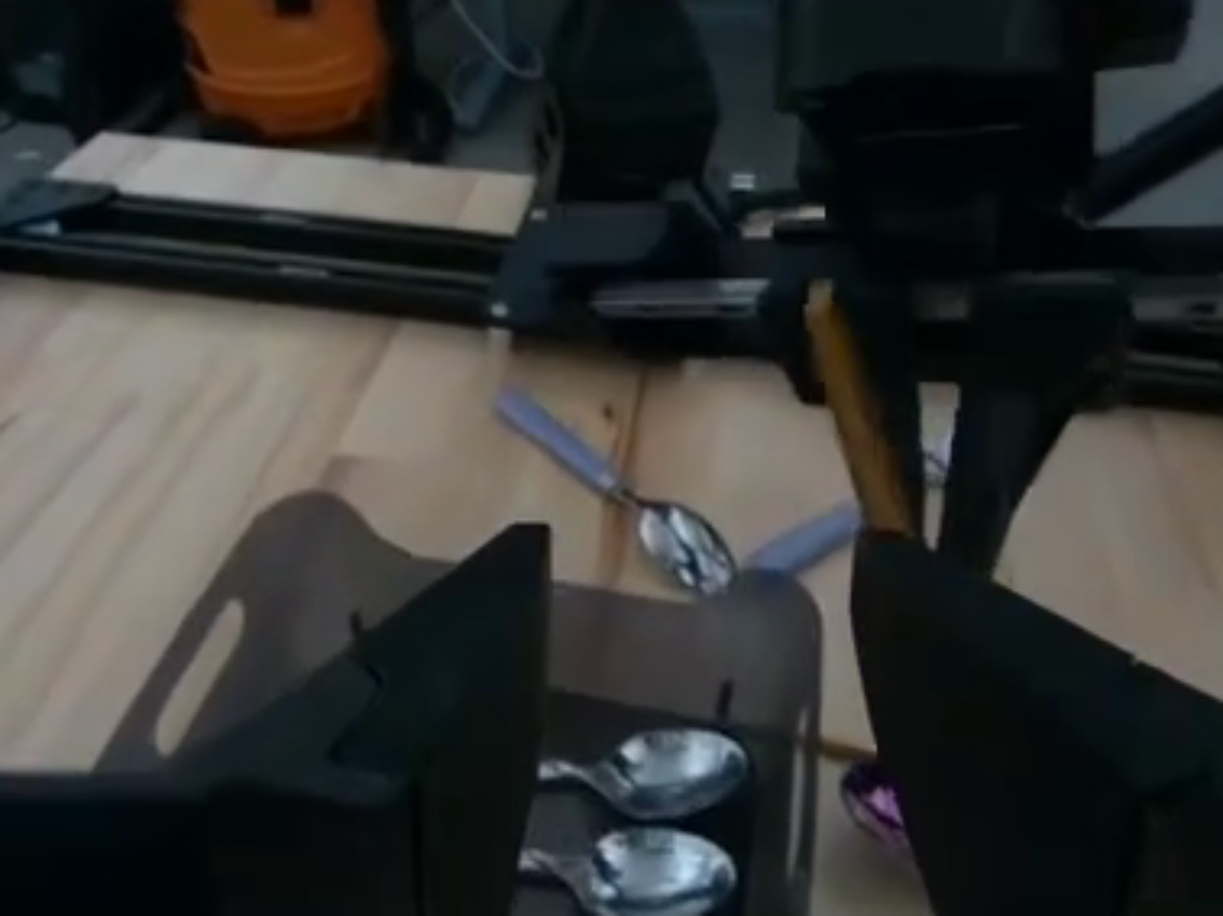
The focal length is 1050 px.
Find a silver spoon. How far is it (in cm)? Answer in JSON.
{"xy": [658, 875], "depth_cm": 32.8}
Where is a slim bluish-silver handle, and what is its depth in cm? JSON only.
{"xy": [528, 415], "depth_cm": 52.6}
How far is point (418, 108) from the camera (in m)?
2.670
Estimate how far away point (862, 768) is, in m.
0.357
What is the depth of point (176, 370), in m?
0.548
